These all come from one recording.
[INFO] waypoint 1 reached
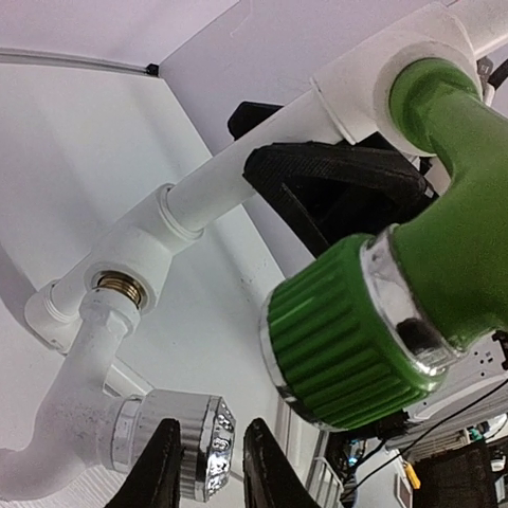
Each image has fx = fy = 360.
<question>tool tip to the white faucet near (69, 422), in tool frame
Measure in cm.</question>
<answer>left: 5.1 cm, down: 1.3 cm, forward: 0.8 cm</answer>
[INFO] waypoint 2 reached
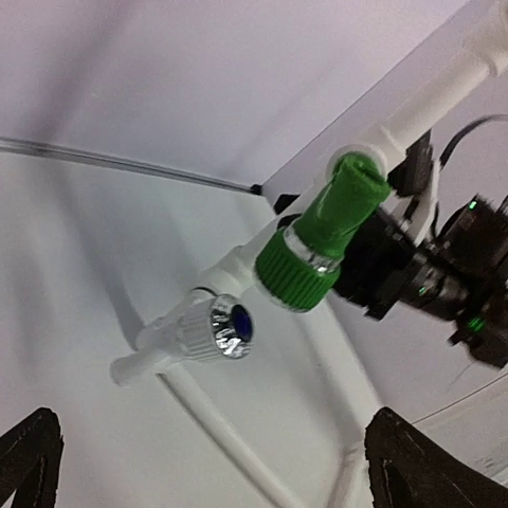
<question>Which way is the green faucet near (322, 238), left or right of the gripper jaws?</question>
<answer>right</answer>
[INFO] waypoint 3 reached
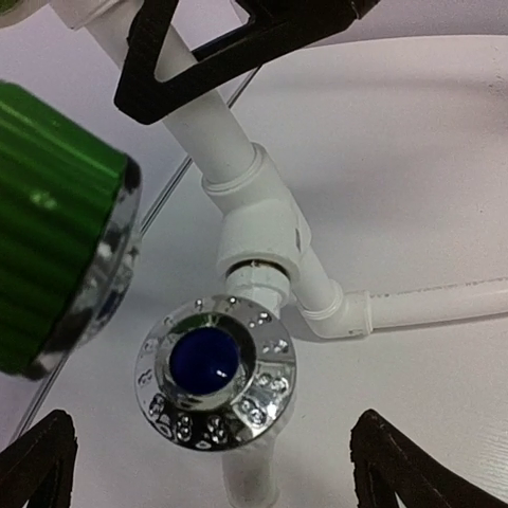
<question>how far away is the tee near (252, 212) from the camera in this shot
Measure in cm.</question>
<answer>~15.5 cm</answer>
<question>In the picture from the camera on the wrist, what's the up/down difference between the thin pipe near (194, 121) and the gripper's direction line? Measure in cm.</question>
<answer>up: 7.4 cm</answer>
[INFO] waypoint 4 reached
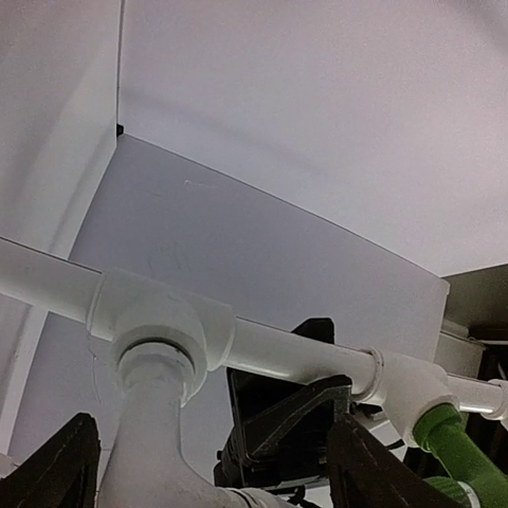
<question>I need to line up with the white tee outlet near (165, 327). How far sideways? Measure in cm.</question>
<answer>left: 1.9 cm</answer>
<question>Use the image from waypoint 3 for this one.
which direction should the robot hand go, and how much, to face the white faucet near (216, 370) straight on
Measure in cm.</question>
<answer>left: 0.1 cm, up: 3.2 cm</answer>
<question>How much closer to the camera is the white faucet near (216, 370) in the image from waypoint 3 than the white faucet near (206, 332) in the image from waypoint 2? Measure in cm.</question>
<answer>11.5 cm</answer>
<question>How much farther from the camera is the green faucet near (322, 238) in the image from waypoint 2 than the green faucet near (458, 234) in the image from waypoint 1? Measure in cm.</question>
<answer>9.8 cm</answer>
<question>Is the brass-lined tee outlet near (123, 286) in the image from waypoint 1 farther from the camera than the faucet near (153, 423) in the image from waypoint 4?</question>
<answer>yes</answer>
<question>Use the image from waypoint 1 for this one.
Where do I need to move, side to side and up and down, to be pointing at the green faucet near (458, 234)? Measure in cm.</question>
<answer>right: 3.8 cm, up: 6.8 cm</answer>
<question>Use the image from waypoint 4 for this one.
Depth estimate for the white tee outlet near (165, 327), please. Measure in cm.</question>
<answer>~12.6 cm</answer>
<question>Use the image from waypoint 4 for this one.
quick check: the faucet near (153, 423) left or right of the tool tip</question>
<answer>left</answer>
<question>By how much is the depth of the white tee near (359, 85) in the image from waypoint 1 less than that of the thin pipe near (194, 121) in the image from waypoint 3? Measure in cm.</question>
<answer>2.2 cm</answer>
